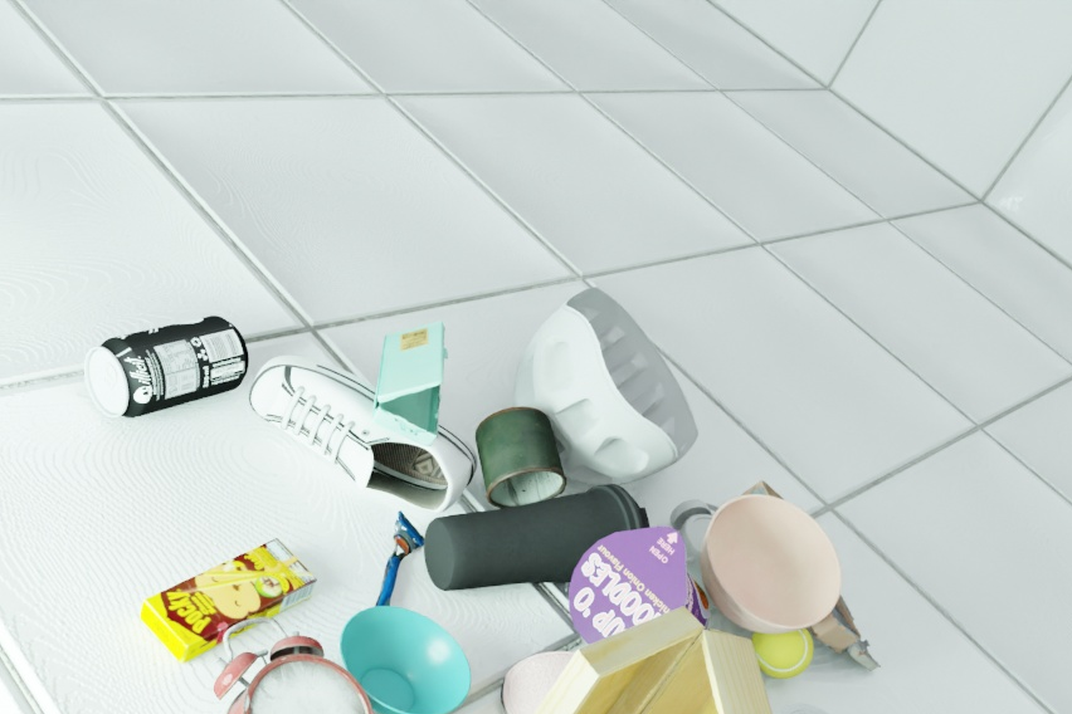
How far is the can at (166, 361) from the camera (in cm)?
115.8
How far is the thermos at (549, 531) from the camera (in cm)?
117.2
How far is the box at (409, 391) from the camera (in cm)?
117.7
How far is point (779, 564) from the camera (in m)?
1.163
